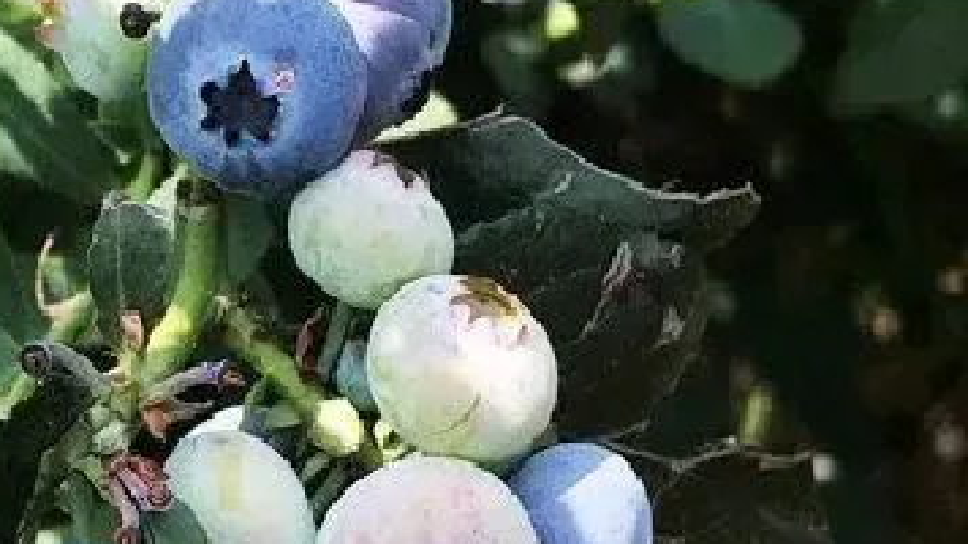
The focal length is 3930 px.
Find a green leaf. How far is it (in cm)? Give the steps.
Location: (583, 259)
Opposite edges: (458, 129), (686, 363)
Size in the image = sqrt((686 - 458)**2 + (363 - 129)**2) = 327 px
True size ~ 2.4 cm
Depth = focal length * true size / size in the image = 3930 * 2.4 / 327 = 28.8 cm
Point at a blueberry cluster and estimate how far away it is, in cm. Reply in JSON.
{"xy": [368, 243], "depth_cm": 26.6}
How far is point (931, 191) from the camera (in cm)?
48.1
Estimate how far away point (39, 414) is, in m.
0.25
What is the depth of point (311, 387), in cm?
27.2
